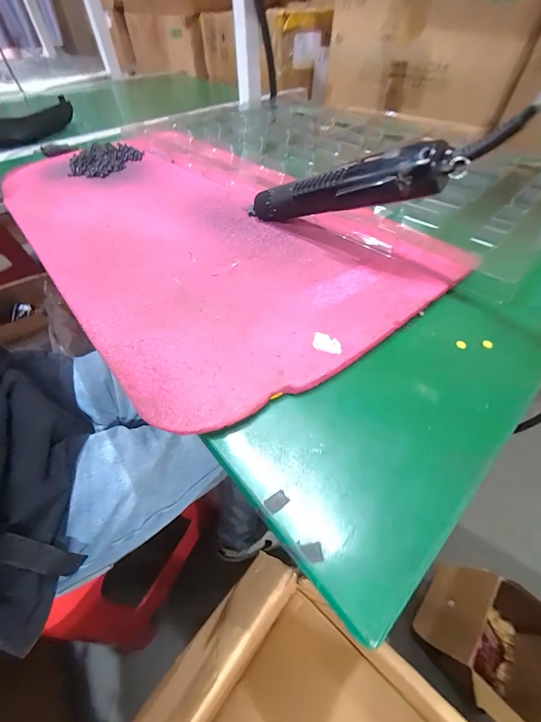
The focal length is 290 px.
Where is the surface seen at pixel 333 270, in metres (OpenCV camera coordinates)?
(0.061, -0.088, 0.281)

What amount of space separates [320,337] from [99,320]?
0.18 m

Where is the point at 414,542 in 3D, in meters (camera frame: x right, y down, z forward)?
(0.074, 0.093, 0.157)

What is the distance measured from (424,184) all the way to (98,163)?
0.49 metres

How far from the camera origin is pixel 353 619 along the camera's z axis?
13.6 centimetres

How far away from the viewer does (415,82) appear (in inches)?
29.22

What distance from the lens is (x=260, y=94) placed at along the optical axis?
724 millimetres

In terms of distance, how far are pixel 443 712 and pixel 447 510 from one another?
28.0 cm

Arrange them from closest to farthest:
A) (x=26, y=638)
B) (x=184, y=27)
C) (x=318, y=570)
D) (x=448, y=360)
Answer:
(x=318, y=570), (x=448, y=360), (x=26, y=638), (x=184, y=27)

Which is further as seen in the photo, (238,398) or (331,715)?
(331,715)

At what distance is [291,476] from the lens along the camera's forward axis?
0.582 feet

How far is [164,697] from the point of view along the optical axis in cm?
41.7

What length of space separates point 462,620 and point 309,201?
849 mm

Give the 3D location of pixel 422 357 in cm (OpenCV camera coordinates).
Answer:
(11.7, -0.3, 22.8)

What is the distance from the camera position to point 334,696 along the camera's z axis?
18.38 inches

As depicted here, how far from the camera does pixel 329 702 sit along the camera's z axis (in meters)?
0.46

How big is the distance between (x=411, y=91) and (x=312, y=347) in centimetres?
96.9

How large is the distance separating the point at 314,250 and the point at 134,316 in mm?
188

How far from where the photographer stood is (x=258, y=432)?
19.2cm

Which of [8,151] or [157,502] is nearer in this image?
[157,502]

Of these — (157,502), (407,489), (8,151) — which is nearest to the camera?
(407,489)

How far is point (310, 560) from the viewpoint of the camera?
0.493 ft

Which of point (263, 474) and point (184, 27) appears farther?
point (184, 27)
